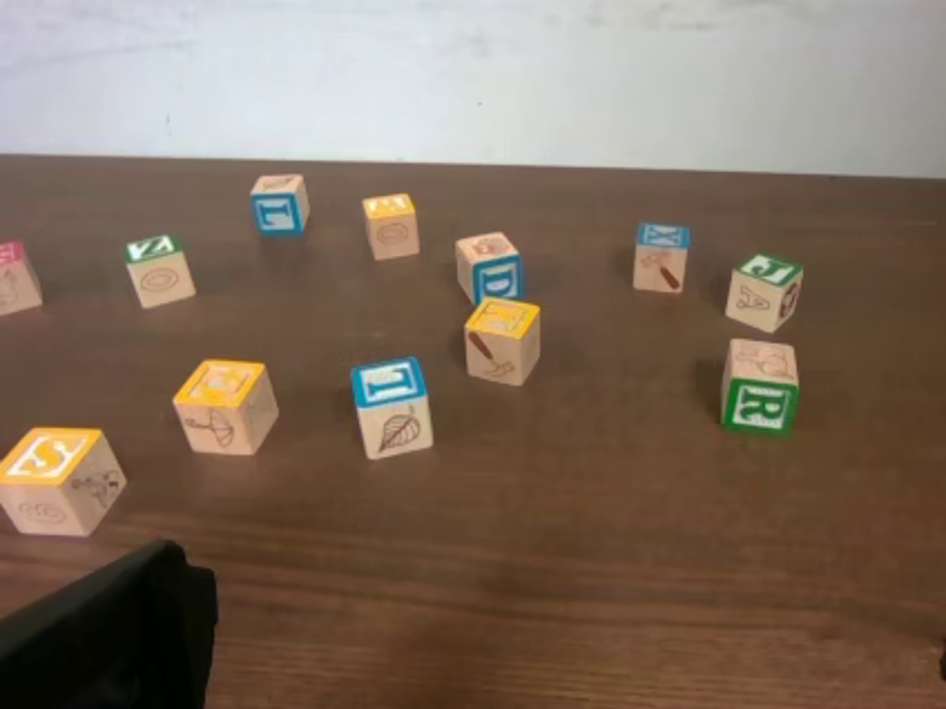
A horizontal scan of the image sees the blue-faced cube at pixel 387,382 before the pale block at pixel 59,482. At which edge, right or left, does the scan finish?
left

A person stands opposite the camera, facing it. Is 'reach right from the pale block at pixel 59,482' the right advice for getting the blue-faced cube at pixel 387,382?
no

